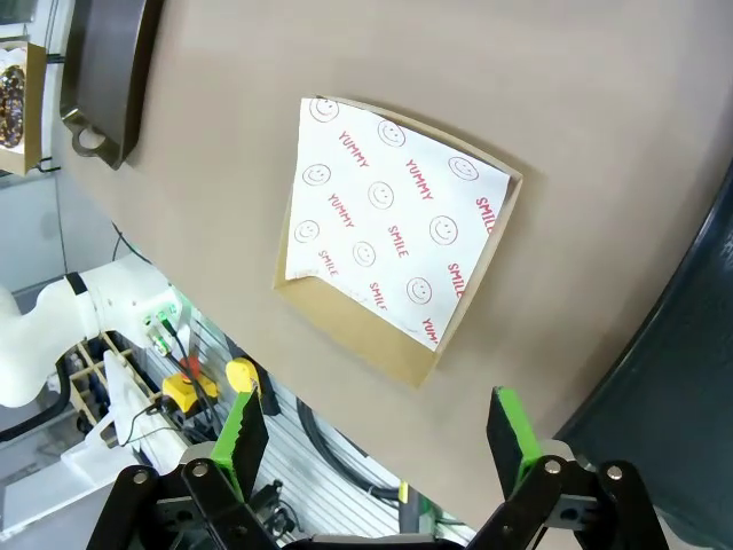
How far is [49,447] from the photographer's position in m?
3.50

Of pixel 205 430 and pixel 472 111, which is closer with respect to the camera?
pixel 472 111

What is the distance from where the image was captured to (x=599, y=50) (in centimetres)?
15.9

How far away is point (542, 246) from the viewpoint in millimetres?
210

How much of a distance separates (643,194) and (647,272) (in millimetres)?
40

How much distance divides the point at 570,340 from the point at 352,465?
0.45m

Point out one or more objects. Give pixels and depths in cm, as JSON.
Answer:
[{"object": "empty paper-lined cardboard box", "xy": [395, 245], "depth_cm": 25.5}]

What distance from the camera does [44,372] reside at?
50.1cm

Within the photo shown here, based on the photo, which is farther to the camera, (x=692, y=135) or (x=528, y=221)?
(x=528, y=221)

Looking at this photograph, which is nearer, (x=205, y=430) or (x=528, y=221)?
(x=528, y=221)

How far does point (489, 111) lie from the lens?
203 mm

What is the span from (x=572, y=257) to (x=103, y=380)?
322.0cm

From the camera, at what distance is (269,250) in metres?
0.32

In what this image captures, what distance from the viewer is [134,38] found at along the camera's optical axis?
355 millimetres

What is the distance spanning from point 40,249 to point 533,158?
4.40 meters

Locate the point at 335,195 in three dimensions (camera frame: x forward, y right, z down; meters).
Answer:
(0.257, -0.023, -0.056)

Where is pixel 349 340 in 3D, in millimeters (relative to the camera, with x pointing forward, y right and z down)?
(272, -14, 37)

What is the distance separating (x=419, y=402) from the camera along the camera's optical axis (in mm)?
286
